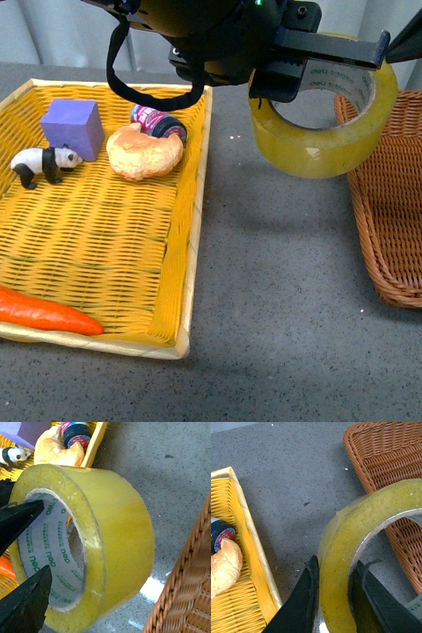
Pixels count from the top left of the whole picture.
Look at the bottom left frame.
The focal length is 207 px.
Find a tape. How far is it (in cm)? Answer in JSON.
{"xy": [104, 527], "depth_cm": 10.5}
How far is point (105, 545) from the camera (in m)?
0.10
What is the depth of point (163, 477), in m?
0.30
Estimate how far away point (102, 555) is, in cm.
10.3
